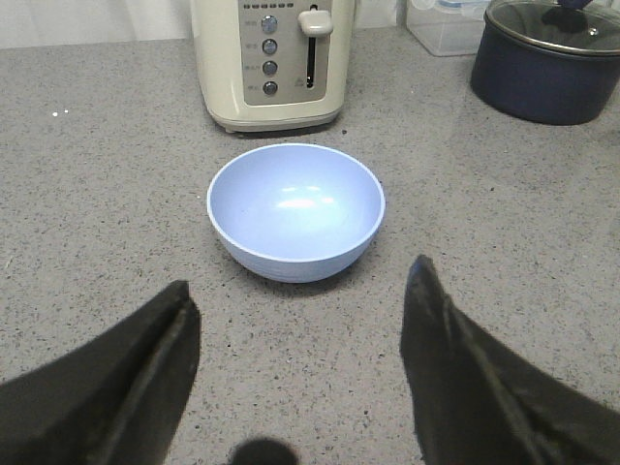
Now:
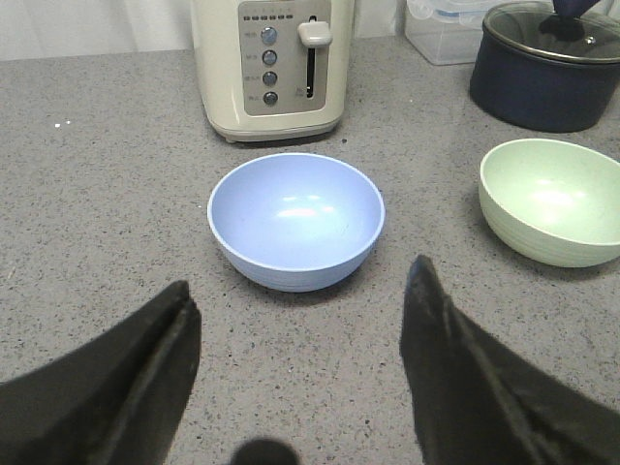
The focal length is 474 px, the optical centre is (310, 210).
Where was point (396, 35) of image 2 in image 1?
[397, 25]
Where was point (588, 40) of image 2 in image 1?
[591, 31]
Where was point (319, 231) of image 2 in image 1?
[318, 222]
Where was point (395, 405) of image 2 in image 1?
[394, 396]
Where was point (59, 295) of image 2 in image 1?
[57, 285]
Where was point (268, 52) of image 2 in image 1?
[269, 41]
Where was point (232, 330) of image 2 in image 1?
[230, 321]
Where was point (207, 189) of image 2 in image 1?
[206, 179]
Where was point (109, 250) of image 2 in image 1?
[108, 240]
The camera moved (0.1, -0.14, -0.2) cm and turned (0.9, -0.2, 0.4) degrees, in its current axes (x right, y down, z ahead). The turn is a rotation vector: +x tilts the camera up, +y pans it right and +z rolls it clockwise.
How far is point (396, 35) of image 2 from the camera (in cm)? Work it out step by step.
Same point in image 1: (397, 25)
Lens distortion: small
Without the rotation = (397, 25) rotated by (-0.9, 0.2, -0.4) degrees = (397, 33)
Shift in y = 33 - 35 = -2 px, too small to triangulate
Depth: about 74.2 cm
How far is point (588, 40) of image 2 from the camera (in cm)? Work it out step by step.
Same point in image 1: (591, 31)
Lens distortion: small
Without the rotation = (591, 31) rotated by (-0.9, 0.2, -0.4) degrees = (590, 37)
Shift in y = 37 - 40 = -3 px, too small to triangulate
Depth: about 52.1 cm
